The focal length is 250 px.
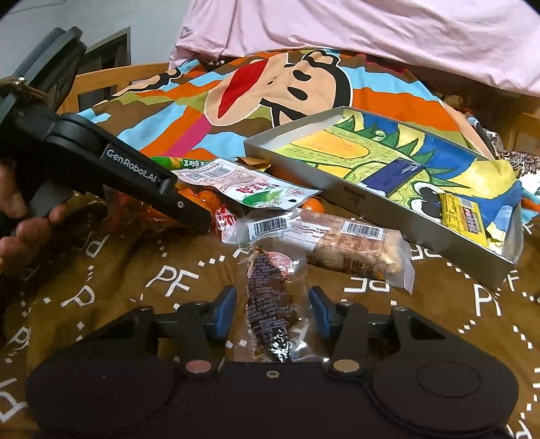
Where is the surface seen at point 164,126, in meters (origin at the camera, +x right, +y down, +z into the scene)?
(-0.192, -0.189, 0.388)

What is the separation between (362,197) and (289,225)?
0.079 metres

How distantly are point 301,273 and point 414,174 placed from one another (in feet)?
0.799

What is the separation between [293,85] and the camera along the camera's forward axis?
0.467 meters

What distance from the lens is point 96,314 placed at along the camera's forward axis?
0.401 feet

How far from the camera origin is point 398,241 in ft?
0.563

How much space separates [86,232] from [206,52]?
2.505ft

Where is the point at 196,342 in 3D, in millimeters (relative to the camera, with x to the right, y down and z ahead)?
(-22, 32, 67)

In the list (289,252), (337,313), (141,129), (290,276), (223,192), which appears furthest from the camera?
(141,129)

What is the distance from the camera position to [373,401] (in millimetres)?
43

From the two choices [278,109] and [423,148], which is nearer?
[423,148]

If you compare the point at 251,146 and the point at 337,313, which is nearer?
the point at 337,313

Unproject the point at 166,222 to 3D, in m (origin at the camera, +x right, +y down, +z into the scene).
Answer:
(-0.085, -0.009, 0.190)

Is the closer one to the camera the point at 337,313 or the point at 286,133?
the point at 337,313

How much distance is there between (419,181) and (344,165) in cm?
10.3

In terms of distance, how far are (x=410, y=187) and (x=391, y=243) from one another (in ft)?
0.479

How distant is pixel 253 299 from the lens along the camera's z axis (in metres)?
0.131

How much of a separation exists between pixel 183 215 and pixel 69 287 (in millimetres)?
102

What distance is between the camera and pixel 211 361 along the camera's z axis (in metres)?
0.058

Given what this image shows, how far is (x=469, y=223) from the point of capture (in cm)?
19.6

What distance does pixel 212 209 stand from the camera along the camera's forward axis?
0.217 m

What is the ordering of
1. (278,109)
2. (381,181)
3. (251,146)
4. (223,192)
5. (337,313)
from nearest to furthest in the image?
1. (337,313)
2. (223,192)
3. (381,181)
4. (251,146)
5. (278,109)

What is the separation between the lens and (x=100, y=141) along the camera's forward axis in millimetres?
100
